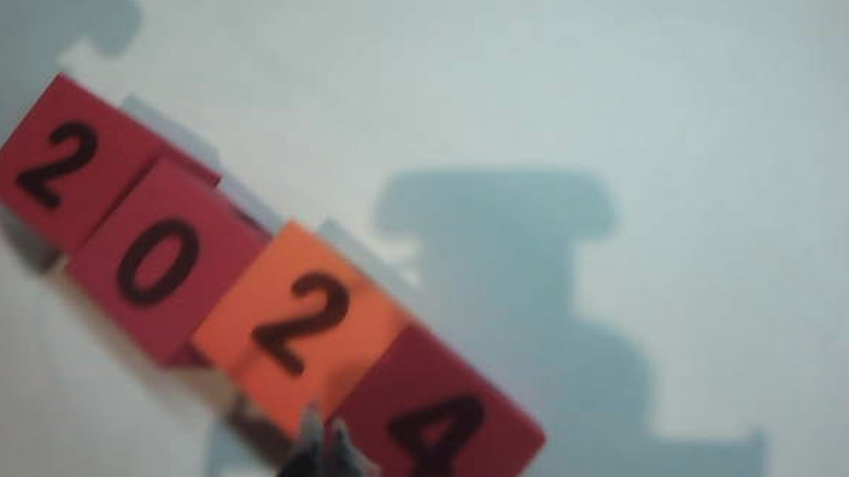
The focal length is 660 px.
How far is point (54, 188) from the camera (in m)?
0.230
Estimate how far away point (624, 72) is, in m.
0.256
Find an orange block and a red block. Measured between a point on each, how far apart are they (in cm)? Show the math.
Orange block: at (303, 324), depth ≈ 20.2 cm
Red block: at (450, 441), depth ≈ 18.7 cm
Offset across the image ≈ 5.2 cm
Depth offset = 20.2 - 18.7 = 1.5 cm
Straight-line distance = √(offset across the image² + depth offset²) = √(5.2² + 1.5²) = 5.4 cm
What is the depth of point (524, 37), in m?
0.267
